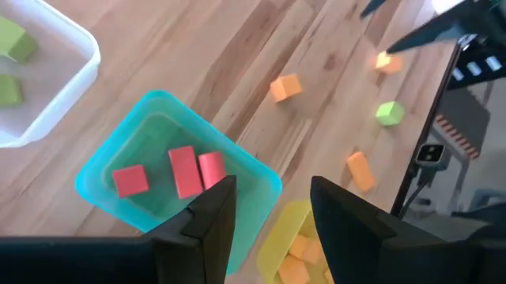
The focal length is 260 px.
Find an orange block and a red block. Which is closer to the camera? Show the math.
Orange block: at (357, 161), depth ≈ 43.1 cm
Red block: at (130, 180), depth ≈ 27.7 cm
Comparison: 27.7 < 43.1
Closer to the camera: red block
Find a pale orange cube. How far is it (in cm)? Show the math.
Position in the image: (389, 62)
Opposite edges: (377, 59), (401, 68)
Size in pixels = √((401 − 377)² + (68 − 59)²) = 26 px
Physical size ≈ 4.6 cm
Depth = focal length × physical size / size in pixels = 260 × 4.6 / 26 = 46.0 cm
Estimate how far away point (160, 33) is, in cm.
33.0
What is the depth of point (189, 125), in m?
0.324
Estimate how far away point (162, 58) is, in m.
0.330
